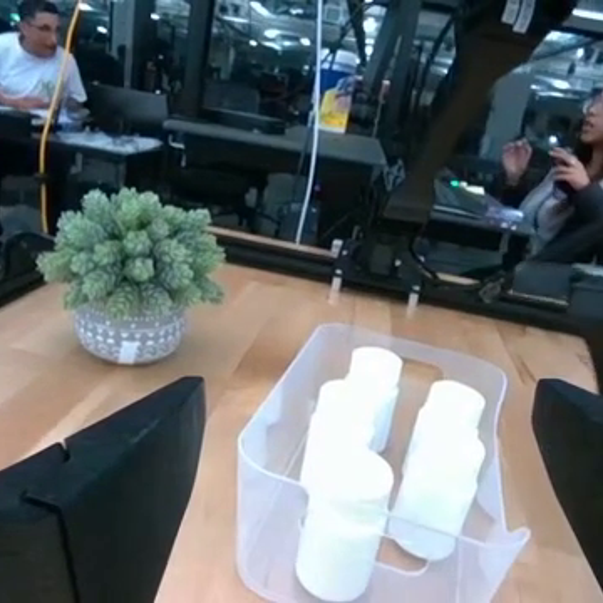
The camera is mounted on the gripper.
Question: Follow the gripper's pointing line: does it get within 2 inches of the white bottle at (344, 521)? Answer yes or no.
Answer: No

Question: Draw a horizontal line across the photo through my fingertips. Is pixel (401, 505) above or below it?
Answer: Below

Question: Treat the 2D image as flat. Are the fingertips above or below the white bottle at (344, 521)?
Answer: Above

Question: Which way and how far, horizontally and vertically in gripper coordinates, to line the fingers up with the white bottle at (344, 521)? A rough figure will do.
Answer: Right by 1 centimetre and down by 12 centimetres

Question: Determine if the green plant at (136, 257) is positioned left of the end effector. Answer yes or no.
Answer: Yes

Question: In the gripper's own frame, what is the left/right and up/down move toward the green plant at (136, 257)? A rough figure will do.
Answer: Left by 14 centimetres / down by 5 centimetres

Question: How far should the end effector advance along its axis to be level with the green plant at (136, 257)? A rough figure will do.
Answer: Roughly 30 centimetres

